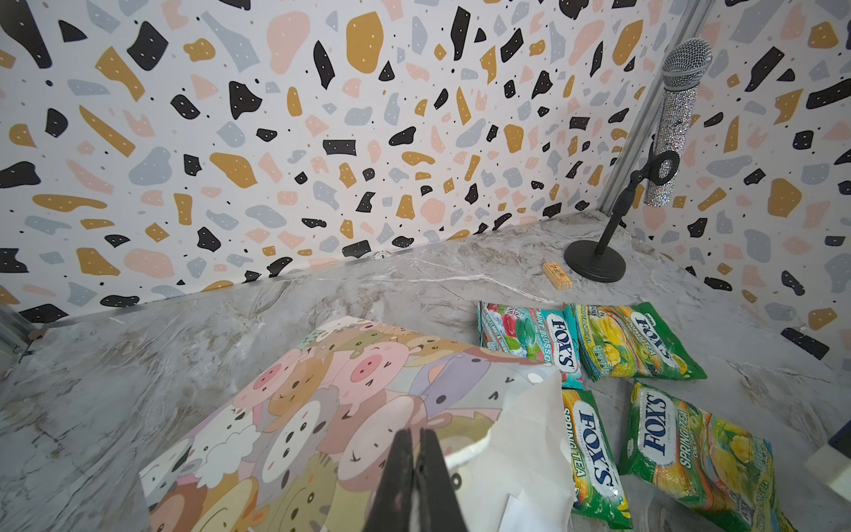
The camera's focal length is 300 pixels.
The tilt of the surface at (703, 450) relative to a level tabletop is 17 degrees.
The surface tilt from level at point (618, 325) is 8 degrees.
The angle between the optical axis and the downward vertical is 50 degrees.
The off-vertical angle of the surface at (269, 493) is 52 degrees.
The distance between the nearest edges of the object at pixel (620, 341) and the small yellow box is 2.9 in.
